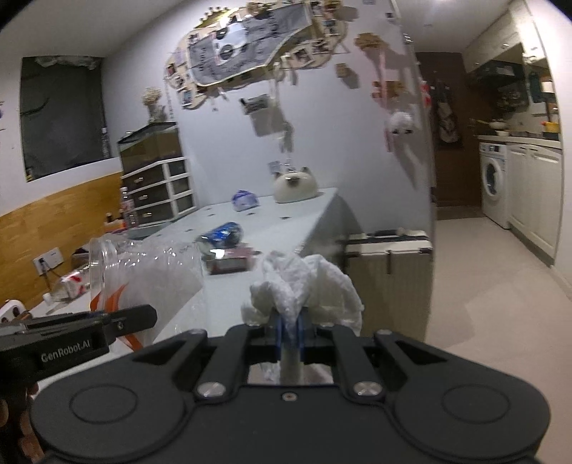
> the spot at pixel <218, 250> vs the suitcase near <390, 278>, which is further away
That would be the suitcase near <390, 278>.
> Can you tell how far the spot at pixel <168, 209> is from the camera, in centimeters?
Approximately 116.1 cm.
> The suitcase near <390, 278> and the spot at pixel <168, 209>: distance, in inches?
About 40.4 in.
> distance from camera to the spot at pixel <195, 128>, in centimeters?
119.7 cm from the camera.
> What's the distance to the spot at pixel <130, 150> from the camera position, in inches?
The depth is 44.2 in.
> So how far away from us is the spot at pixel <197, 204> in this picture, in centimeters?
Depth: 135.1 cm.
